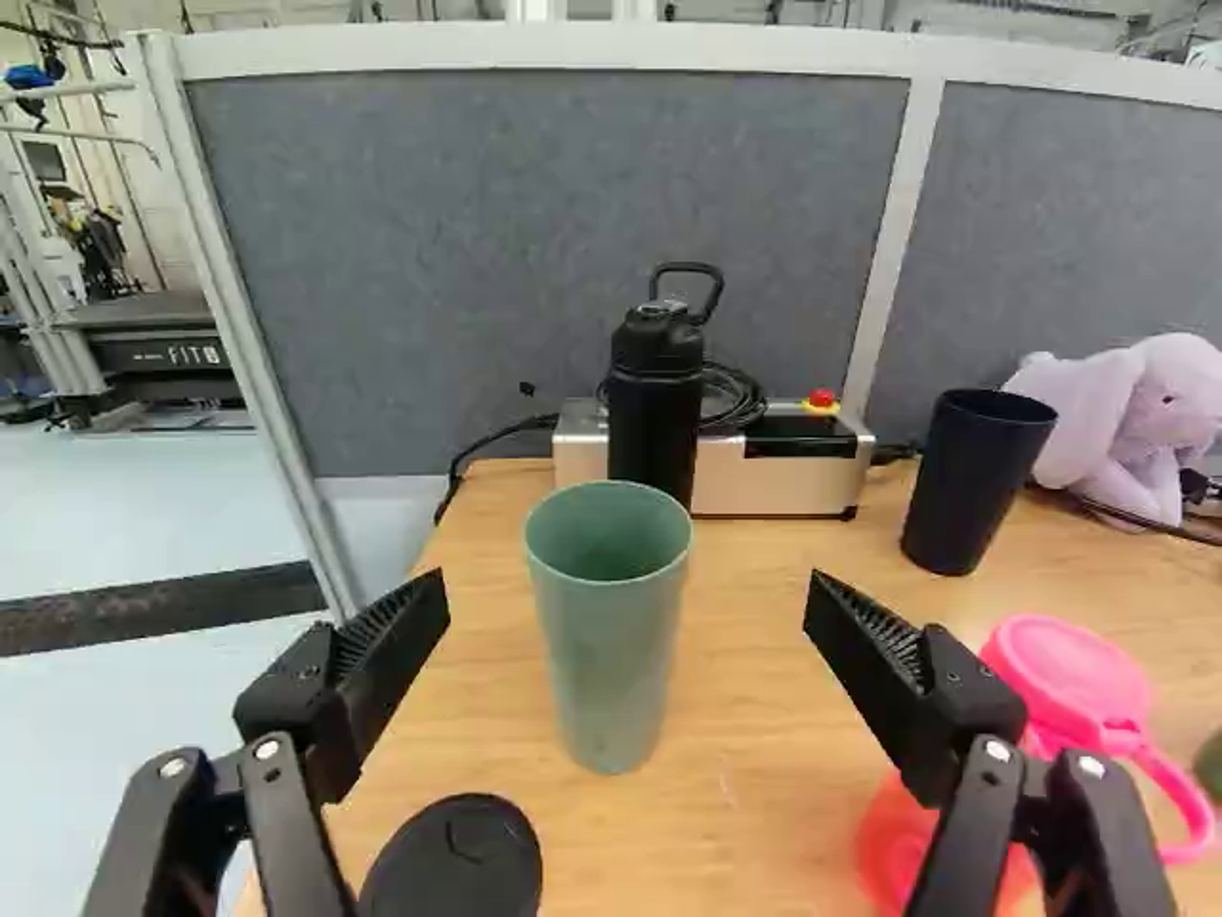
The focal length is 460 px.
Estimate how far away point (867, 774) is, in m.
0.284
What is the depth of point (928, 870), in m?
0.080
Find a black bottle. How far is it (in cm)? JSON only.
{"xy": [655, 413], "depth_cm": 33.1}
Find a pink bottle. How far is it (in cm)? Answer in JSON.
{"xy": [1072, 698], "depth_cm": 14.6}
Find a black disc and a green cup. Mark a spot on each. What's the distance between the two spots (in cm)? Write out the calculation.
Black disc: at (455, 870), depth ≈ 24.0 cm
Green cup: at (611, 658), depth ≈ 22.6 cm
Difference in the image plane ≈ 14.7 cm
Depth difference = 24.0 - 22.6 = 1.4 cm
Straight-line distance = sqrt(difference in the image plane^2 + depth difference^2) = sqrt(14.7^2 + 1.4^2) = 14.8 cm
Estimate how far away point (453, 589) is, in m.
0.430
